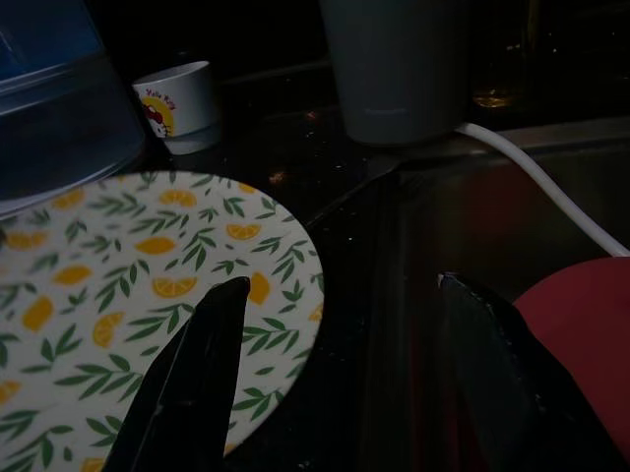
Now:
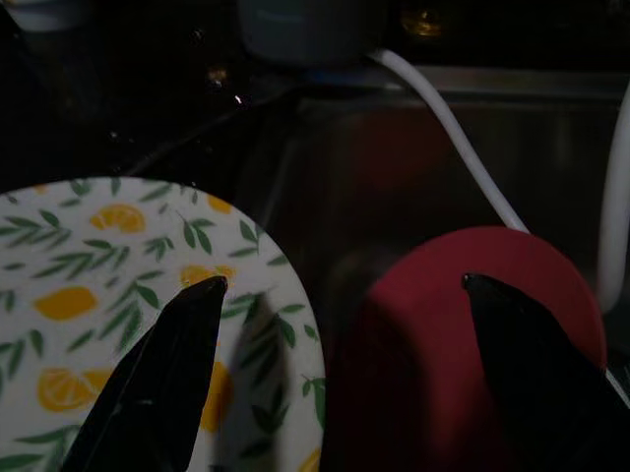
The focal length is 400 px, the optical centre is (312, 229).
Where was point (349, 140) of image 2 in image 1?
[449, 199]
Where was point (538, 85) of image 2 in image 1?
[614, 130]
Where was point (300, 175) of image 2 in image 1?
[416, 231]
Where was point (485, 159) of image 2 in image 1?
[577, 200]
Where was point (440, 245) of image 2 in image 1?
[550, 283]
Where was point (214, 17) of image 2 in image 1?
[316, 121]
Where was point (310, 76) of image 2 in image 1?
[408, 153]
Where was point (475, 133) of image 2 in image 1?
[563, 178]
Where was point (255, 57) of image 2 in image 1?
[361, 145]
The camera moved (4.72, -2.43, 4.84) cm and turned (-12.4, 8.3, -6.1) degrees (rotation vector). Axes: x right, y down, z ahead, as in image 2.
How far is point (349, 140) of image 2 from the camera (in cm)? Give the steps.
In image 1: (449, 199)
Lens distortion: small
Without the rotation = (449, 199) rotated by (12.4, -8.3, 6.1) degrees = (397, 124)
Parallax in x = 397 - 349 = 48 px
Pixels from centre = 397 - 312 = 85 px
Depth = (focal length * move right - pixels from centre * move ahead) / parallax = (400 * 4.72 - 85 * 4.84) / 48 = (1888 - 411.4) / 48 = 1476.6 / 48 = 30.8 cm
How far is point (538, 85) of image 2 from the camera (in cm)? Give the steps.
In image 1: (614, 130)
Lens distortion: small
Without the rotation = (614, 130) rotated by (12.4, -8.3, 6.1) degrees = (561, 76)
Parallax in x = 561 - 538 = 23 px
Pixels from centre = 561 - 312 = 249 px
Depth = (focal length * move right - pixels from centre * move ahead) / parallax = (400 * 4.72 - 249 * 4.84) / 23 = (1888 - 1205.16) / 23 = 682.84 / 23 = 29.7 cm
